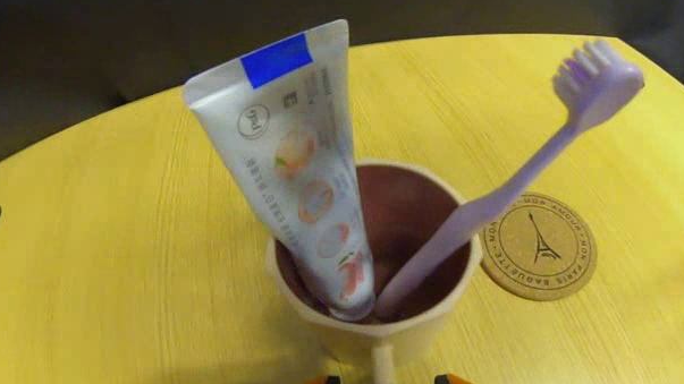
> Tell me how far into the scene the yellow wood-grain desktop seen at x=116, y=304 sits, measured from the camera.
Approx. 22.2 cm
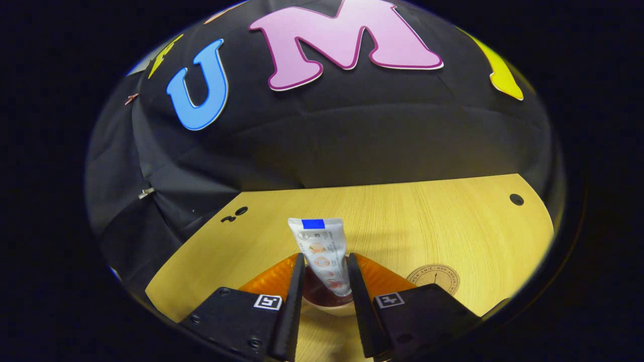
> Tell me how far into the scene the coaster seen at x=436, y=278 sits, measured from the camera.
Approx. 15.5 cm
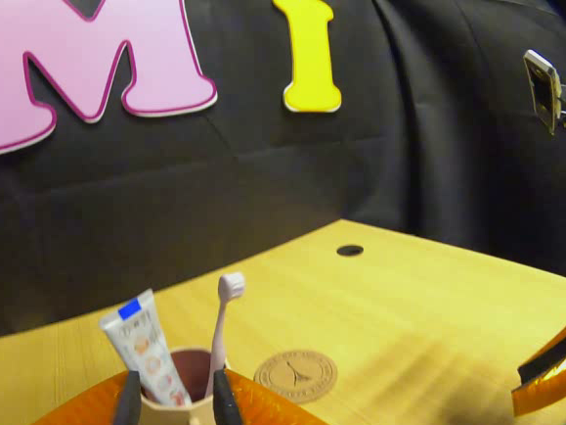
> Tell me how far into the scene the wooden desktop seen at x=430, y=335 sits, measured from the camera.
Approx. 34.5 cm
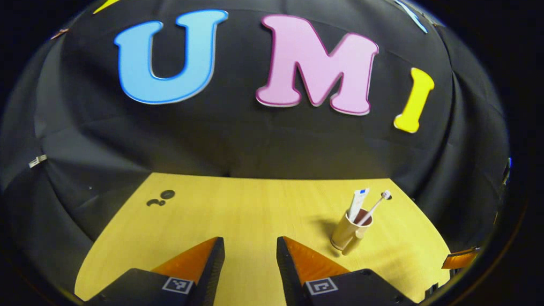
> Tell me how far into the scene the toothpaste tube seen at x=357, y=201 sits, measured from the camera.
Approx. 31.9 cm
